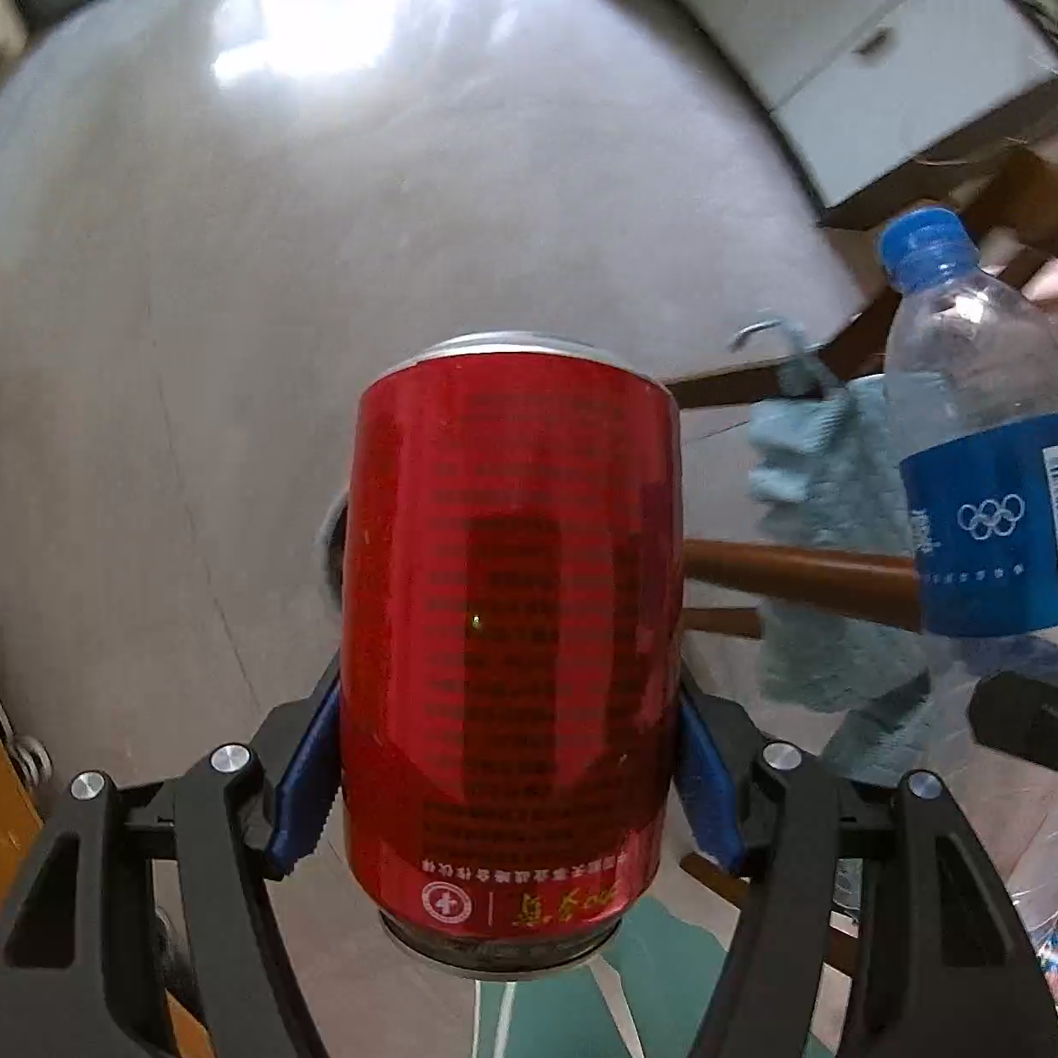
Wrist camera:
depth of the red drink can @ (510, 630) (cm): 7.9
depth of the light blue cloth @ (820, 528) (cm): 44.8
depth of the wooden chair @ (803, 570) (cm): 43.6
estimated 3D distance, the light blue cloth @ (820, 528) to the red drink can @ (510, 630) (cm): 48.0
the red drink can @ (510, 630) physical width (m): 0.062
